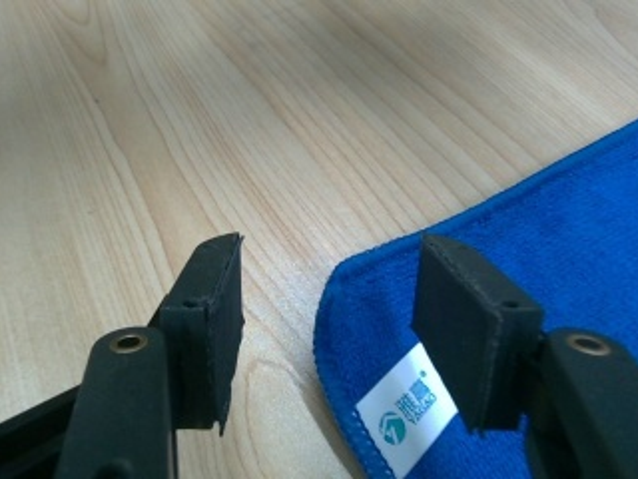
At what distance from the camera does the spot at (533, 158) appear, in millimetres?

~178 millimetres

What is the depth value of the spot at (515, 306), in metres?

~0.073 metres

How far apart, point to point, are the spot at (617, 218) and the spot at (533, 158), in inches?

~1.5 inches

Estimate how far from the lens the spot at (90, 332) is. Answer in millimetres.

~137 millimetres

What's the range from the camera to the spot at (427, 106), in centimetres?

~19.4 centimetres

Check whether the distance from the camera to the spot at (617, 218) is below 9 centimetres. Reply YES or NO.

NO

